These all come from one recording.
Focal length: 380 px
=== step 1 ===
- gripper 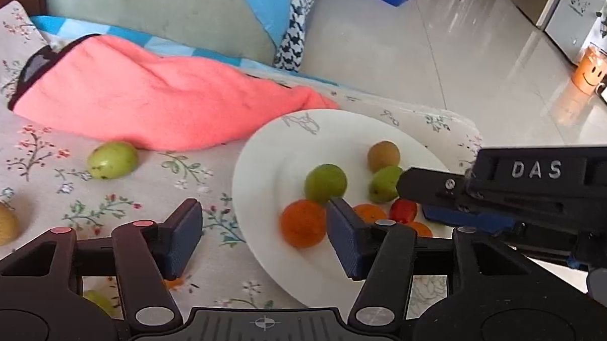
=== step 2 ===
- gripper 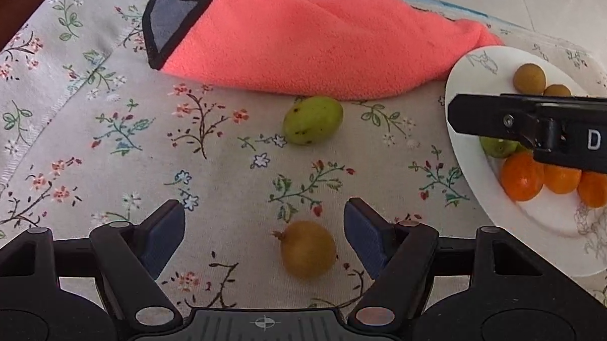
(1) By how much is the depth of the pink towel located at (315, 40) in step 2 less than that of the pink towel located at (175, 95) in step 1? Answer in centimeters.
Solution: 5.2 cm.
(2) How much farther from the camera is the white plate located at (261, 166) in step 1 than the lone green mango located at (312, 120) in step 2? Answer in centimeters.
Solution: 6.4 cm.
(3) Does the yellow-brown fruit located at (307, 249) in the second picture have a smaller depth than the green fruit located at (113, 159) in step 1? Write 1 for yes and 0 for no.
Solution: 1
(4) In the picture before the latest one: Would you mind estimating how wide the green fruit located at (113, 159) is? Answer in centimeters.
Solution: About 2.6 cm.
